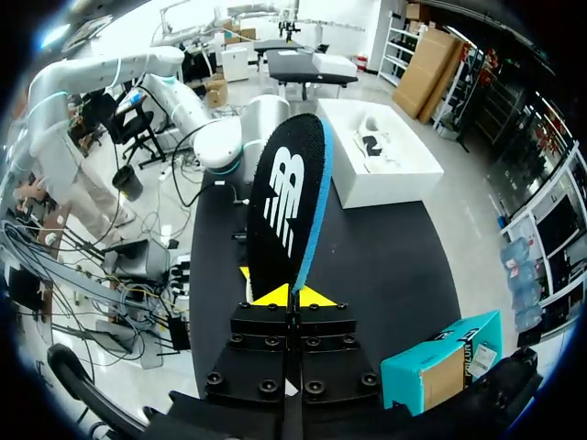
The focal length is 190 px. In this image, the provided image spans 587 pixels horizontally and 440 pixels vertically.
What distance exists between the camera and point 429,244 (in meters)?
0.47

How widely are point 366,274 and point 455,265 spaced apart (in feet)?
4.93

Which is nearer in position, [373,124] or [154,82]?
[154,82]

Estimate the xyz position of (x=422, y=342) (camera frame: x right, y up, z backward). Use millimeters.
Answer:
(315, -312, -324)

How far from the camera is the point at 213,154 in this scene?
13.39 inches

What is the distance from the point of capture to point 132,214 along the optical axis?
131.5 cm

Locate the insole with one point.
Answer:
[289, 205]

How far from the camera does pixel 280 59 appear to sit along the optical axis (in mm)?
1418

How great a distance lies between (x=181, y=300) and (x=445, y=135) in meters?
3.86

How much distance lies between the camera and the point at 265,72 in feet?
9.46

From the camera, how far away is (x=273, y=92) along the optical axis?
8.451ft

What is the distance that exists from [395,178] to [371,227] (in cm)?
14.8

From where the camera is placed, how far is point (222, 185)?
548 mm

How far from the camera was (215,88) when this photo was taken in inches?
84.84

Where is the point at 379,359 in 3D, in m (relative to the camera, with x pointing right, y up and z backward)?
(0.189, -0.322, -0.315)

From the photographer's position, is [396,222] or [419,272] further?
[396,222]

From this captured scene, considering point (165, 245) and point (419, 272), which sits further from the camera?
point (165, 245)

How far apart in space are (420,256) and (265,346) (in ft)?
1.73
